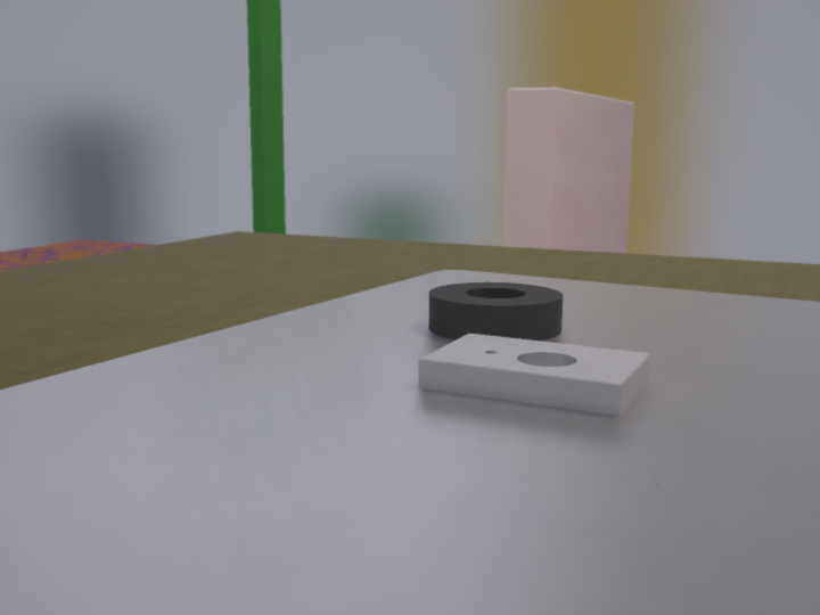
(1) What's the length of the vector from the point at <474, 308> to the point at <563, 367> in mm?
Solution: 97
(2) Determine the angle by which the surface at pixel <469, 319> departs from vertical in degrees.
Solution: 0
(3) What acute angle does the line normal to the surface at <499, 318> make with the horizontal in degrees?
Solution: 0
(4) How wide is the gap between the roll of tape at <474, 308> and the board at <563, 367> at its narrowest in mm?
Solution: 33
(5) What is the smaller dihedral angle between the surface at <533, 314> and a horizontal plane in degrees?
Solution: 90
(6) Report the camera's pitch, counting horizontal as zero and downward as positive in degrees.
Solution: 11
